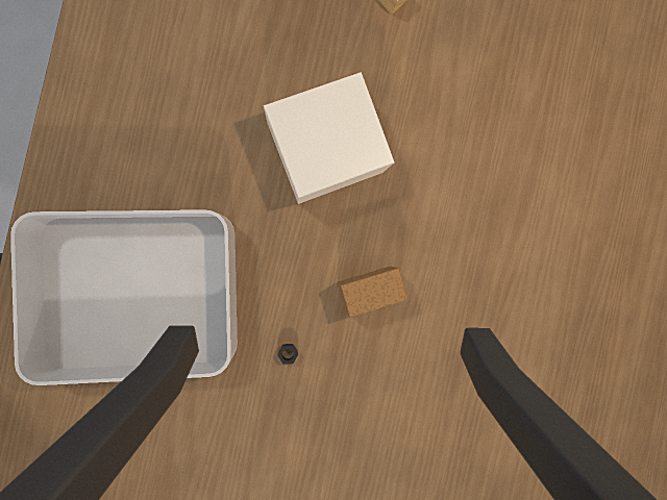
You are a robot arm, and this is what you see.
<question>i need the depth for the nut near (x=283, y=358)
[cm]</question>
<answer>About 42.1cm.</answer>
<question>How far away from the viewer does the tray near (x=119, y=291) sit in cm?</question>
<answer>About 40.9cm.</answer>
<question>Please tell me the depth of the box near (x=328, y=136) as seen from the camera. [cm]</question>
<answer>About 37.5cm.</answer>
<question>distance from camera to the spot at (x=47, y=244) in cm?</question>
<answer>About 40.2cm.</answer>
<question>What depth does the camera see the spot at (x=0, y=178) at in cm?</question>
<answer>About 102.1cm.</answer>
